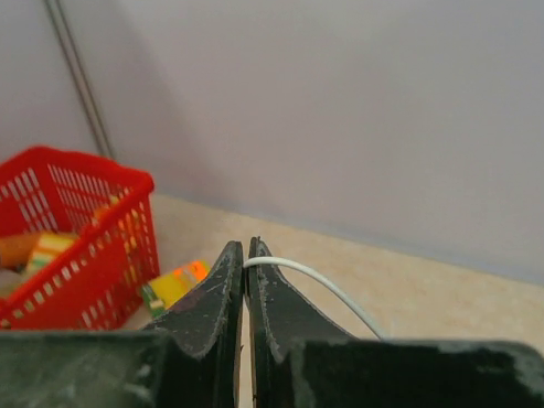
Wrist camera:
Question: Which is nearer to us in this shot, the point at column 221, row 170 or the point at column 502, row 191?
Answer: The point at column 502, row 191.

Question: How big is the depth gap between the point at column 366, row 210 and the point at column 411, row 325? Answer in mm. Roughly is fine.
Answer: 125 mm.

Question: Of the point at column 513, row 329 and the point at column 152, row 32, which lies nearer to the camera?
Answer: The point at column 513, row 329.

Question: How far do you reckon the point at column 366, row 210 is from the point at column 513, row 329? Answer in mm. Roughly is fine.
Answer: 310 mm.

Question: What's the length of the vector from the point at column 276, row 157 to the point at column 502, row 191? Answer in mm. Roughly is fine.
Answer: 404 mm.

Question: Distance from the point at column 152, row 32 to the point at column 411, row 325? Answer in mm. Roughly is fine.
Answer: 706 mm.

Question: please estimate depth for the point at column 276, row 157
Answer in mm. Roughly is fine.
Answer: 866 mm.

